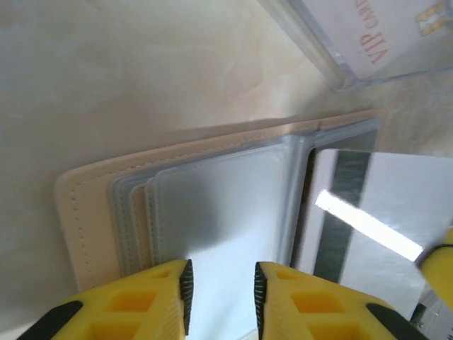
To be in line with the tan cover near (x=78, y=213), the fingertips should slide 1.6 in left.
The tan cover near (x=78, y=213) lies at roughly 3.0 in from the camera.
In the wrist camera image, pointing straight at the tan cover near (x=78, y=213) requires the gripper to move up.
